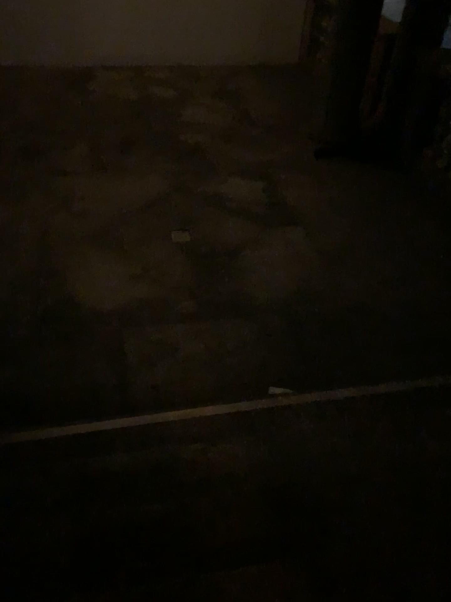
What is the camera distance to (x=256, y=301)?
3289mm

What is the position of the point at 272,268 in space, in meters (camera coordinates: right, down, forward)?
(0.34, -0.19, 3.57)

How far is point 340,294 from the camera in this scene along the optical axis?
3.40 m

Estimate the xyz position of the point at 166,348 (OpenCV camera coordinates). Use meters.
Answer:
(-0.34, 0.31, 2.92)

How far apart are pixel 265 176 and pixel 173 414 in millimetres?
2868

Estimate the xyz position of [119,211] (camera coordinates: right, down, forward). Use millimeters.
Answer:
(-854, -676, 4047)

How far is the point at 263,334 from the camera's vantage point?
305 cm

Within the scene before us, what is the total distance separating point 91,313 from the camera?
3107 mm

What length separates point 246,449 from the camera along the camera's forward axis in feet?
6.88

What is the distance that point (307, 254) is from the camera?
12.3 ft

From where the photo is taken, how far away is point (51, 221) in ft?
12.7

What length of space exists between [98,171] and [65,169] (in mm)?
302

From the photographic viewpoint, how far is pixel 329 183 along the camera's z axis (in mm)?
4629

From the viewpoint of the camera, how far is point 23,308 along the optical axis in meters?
3.12

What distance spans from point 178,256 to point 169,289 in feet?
1.26
